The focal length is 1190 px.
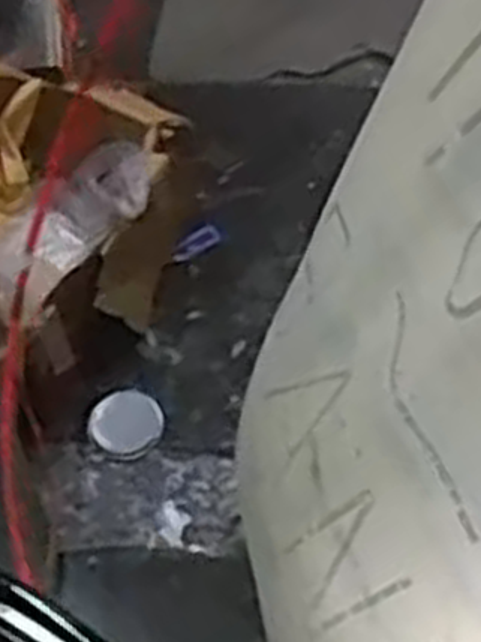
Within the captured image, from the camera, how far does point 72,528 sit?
1.53 meters

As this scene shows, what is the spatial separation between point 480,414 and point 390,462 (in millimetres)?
41

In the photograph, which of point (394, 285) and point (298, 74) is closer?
point (394, 285)

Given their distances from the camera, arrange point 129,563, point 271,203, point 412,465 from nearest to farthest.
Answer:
point 412,465
point 129,563
point 271,203

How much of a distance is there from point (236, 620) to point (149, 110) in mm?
700

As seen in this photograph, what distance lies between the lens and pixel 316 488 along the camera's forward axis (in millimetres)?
369

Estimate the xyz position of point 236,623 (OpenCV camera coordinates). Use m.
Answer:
(-0.005, 0.362, 1.442)

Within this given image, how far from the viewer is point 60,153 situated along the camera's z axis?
1.62 metres

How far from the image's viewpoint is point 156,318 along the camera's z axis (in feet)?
5.50

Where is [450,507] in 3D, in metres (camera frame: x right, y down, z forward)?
(0.056, 0.050, 0.318)

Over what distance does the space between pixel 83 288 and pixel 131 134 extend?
0.760 ft

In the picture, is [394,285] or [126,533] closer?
[394,285]

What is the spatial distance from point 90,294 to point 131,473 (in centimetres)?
24.1

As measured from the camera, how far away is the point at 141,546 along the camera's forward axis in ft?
5.01

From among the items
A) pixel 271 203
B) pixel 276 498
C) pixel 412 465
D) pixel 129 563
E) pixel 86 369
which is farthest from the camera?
pixel 271 203

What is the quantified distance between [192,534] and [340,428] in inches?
47.47

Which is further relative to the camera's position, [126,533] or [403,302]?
[126,533]

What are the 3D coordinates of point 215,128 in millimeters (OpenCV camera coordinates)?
(-39, -299, 1832)

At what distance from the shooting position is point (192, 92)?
6.087ft

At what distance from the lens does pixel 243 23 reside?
6.182 feet

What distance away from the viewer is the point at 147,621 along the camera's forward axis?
143.5cm

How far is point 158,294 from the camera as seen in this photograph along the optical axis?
170.4 centimetres

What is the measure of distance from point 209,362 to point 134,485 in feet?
0.67
